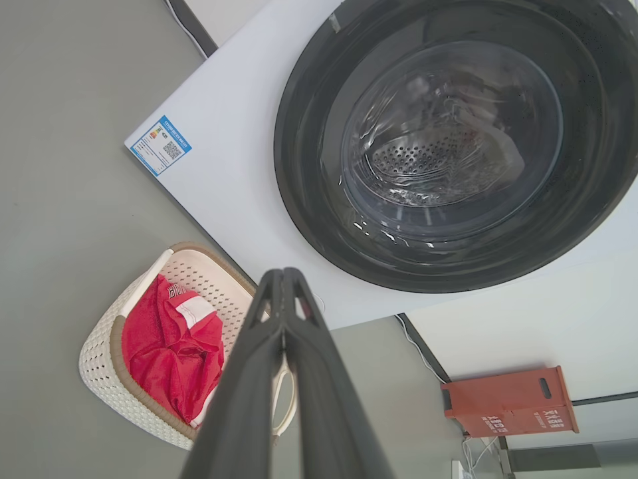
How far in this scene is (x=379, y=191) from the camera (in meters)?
0.60

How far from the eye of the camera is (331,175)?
1.818 feet

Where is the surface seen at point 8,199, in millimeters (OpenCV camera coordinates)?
(-449, -59, 422)

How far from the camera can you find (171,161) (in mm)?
611

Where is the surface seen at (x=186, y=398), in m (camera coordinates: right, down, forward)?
(-0.191, 0.230, 0.443)

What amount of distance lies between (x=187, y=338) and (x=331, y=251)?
30.1 cm

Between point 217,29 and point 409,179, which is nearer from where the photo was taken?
point 409,179

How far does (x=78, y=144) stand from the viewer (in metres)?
0.55

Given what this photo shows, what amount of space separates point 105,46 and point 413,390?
67.33 inches

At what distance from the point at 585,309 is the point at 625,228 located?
4.083 feet

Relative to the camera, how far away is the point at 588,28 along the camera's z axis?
38.8 cm

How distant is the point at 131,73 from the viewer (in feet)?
2.43

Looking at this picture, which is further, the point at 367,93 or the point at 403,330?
the point at 403,330

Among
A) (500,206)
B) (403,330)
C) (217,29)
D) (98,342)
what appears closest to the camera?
(98,342)

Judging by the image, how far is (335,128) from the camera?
51.2 centimetres

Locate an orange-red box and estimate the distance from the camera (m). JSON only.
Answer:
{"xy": [508, 402], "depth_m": 1.875}

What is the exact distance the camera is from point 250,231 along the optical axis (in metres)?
0.68

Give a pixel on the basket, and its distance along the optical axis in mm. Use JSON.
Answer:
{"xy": [106, 379], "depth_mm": 353}

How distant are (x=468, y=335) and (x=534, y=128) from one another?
148.3 centimetres
